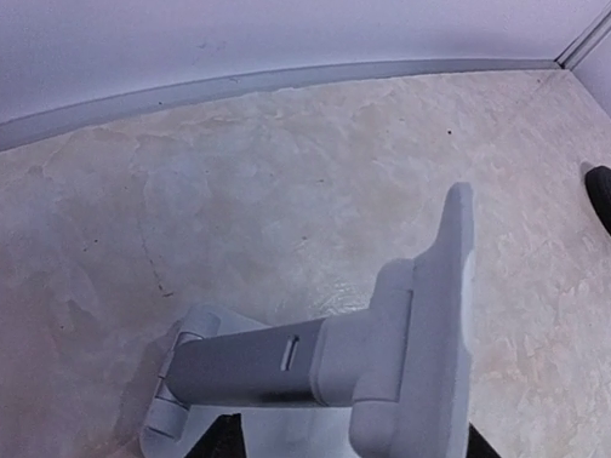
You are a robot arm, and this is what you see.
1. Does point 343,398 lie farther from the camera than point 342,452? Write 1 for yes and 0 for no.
0
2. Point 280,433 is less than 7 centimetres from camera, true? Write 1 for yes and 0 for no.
0
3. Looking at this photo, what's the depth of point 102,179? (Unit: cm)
Point 102,179 has a depth from the camera of 17.8 centimetres.
